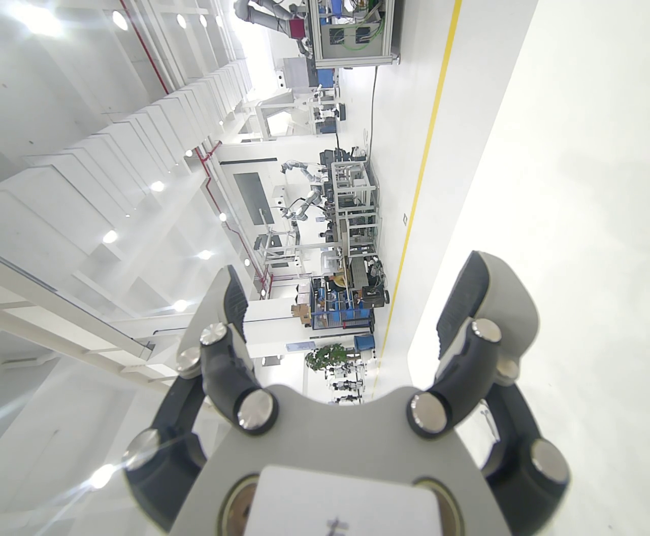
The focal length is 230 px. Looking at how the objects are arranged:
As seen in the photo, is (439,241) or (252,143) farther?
(252,143)

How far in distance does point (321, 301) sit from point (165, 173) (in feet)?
13.537

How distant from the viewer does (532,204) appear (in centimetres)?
25.0

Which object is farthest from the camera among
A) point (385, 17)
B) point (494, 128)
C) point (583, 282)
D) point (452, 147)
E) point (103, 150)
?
point (103, 150)

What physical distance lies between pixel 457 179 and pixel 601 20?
5.281 ft

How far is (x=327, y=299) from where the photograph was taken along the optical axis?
217.28 inches

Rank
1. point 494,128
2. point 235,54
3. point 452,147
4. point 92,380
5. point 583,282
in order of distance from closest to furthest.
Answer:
1. point 583,282
2. point 494,128
3. point 452,147
4. point 92,380
5. point 235,54

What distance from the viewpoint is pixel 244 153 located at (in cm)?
648.3

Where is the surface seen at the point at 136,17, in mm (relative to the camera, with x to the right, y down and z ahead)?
(-3786, -4254, 4079)

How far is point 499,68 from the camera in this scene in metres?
1.162

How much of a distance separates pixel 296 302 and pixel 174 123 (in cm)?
455.4

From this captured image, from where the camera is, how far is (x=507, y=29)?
1095 mm

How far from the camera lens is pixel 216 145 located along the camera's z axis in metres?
6.237

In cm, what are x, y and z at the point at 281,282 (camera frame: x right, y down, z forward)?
(-205.1, 104.4, 732.9)

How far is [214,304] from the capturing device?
0.097m

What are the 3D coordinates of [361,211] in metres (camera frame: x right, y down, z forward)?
(0.326, -0.752, 4.410)

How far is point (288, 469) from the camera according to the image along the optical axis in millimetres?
50

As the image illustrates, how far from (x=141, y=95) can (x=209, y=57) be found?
2.281 m

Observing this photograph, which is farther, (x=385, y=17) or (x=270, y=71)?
(x=270, y=71)

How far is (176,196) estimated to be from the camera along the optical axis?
5095mm

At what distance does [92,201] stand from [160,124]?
180.4 cm

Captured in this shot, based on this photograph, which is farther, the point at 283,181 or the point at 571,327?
the point at 283,181

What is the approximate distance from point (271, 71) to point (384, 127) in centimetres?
472.1
